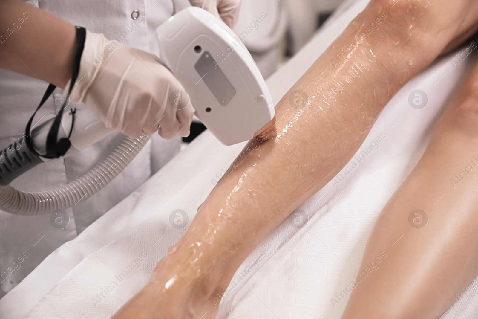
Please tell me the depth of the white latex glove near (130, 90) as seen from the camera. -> 455 mm
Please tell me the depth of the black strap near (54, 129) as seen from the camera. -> 481 mm
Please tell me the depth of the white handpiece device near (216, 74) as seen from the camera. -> 442 mm
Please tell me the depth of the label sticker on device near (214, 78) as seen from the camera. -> 444 mm
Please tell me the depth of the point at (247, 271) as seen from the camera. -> 553 mm
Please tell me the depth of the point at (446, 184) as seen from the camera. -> 526 mm
